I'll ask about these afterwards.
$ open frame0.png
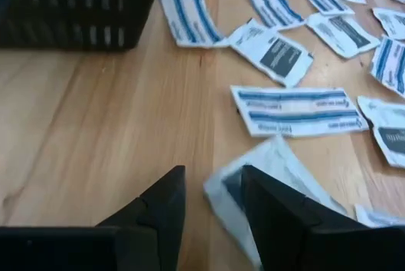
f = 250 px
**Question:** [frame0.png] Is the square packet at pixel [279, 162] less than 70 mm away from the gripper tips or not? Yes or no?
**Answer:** Yes

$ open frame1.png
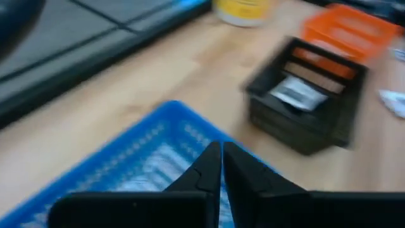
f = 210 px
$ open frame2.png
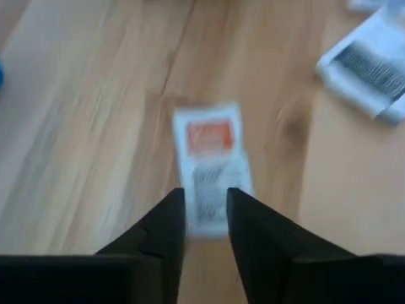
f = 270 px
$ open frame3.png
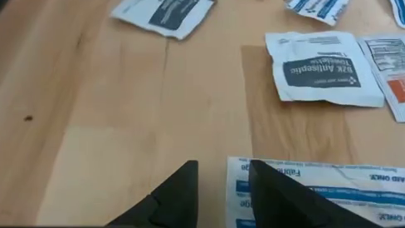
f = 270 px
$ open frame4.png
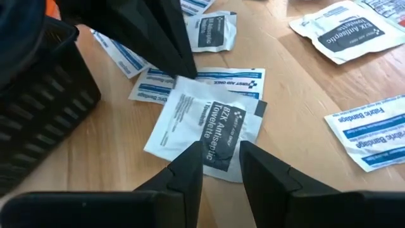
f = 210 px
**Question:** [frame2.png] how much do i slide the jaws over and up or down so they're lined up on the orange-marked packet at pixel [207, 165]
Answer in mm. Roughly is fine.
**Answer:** 2 mm right, 7 mm up

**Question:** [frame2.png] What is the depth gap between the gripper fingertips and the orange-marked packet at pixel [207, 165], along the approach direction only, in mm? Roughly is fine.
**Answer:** About 22 mm

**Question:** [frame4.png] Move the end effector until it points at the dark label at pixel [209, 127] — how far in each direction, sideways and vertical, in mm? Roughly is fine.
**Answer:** 7 mm left, 6 mm up

